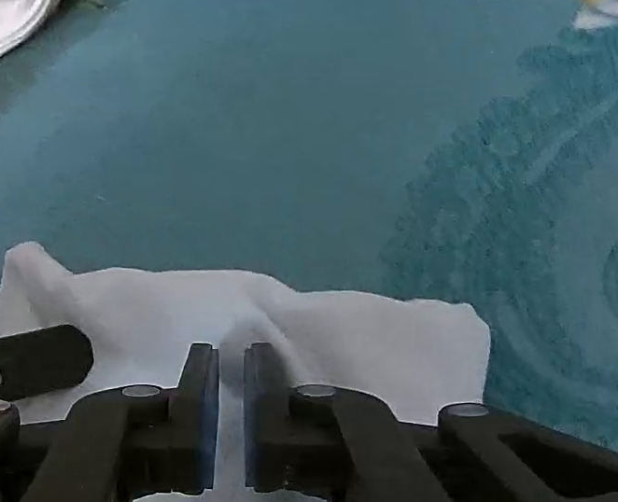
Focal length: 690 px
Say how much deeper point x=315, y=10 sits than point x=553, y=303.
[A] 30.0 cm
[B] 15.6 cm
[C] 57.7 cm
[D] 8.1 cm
[B] 15.6 cm
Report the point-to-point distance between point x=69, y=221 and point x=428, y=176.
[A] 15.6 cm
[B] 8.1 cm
[A] 15.6 cm
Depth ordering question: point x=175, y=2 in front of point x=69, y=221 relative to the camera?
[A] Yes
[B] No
[B] No
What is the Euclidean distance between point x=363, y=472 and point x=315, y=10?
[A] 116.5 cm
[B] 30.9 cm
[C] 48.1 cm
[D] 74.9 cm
[B] 30.9 cm
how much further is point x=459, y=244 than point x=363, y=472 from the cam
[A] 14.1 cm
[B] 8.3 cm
[A] 14.1 cm
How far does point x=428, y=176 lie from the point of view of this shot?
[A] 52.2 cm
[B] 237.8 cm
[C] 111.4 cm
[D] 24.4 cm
[D] 24.4 cm
